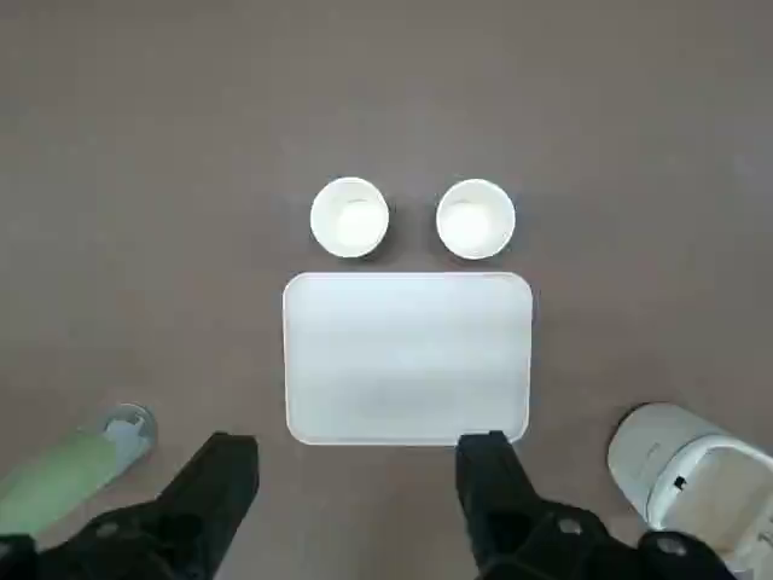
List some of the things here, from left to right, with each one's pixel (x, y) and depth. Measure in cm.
white cup: [349, 216], 51.6 cm
white rectangular tray: [371, 358], 58.6 cm
white cup: [475, 219], 50.4 cm
white plastic container: [679, 470], 46.4 cm

